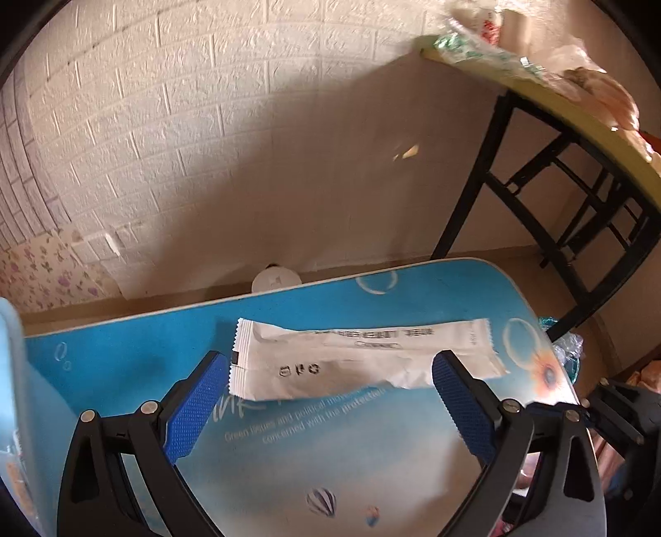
So how far away from us is the white brick-pattern wall seen at 207,124 in this picture in centimetres? 38.3
So how far away from us is point 192,321 in this picture in centimetres? 16.4
So how far away from us is the long white sachet seen at 364,357 in this picture in centimetres? 13.8
So how far away from us is point 279,408 in this picture in centimetres? 13.3
So how far away from us is point 288,428 in this picture in centimetres? 12.6
So how far away from us is the blue printed table seen at 124,351 in this picture in centimetres? 14.0
Which is nearer in depth, point 350,238 or point 360,283? point 360,283
